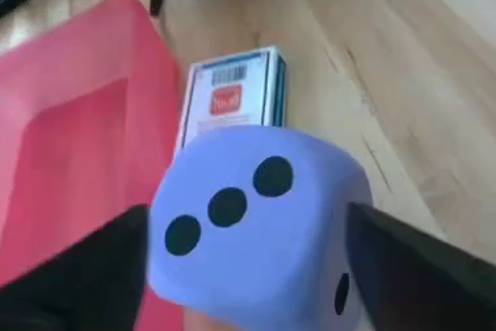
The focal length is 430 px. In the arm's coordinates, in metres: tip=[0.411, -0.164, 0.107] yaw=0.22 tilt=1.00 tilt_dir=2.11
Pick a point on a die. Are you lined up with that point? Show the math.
Die: at (253, 241)
Where the gripper would land if it went straight down: (299, 267)
Offset right in the picture ≈ -0.016 m
Offset up in the picture ≈ 0.012 m
Picture right, in the arm's axes = (cos(yaw), sin(yaw)) = (cos(0.22), sin(0.22)) = (0.976, 0.218)
Picture up, in the arm's axes = (-sin(yaw), cos(yaw)) = (-0.218, 0.976)
Move = offset right × picture right + offset up × picture up = -0.016 × (0.976, 0.218) + 0.012 × (-0.218, 0.976) = (-0.018, 0.008) m
Target = tip + move = (0.411, -0.164) + (-0.018, 0.008) = (0.393, -0.156) m
Distance to move = √((-0.018)² + 0.008²) = 0.01970 m
Lined up (within 0.02 m)? 0.01970 < 0.02, so yes
